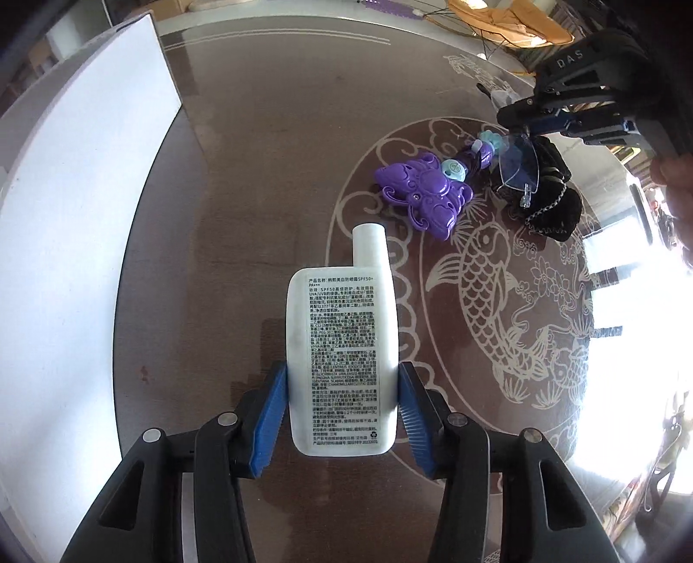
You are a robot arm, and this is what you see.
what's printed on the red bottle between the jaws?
The bottle is white, not red, and it has small dark text printed on it.
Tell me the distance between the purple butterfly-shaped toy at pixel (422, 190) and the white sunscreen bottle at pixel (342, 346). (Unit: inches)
4.3
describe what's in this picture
A gripper with blue pads is around a white bottle over a brown table with a fish pattern, with a purple item, a black pouch and a second gripper at the upper right.
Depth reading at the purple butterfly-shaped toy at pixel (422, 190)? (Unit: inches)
5.9
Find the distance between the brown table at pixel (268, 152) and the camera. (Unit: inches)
6.2
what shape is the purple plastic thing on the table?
It's shaped like a butterfly with spread wings.
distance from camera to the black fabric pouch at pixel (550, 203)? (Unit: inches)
6.1
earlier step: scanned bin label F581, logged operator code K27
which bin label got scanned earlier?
Bin label F581
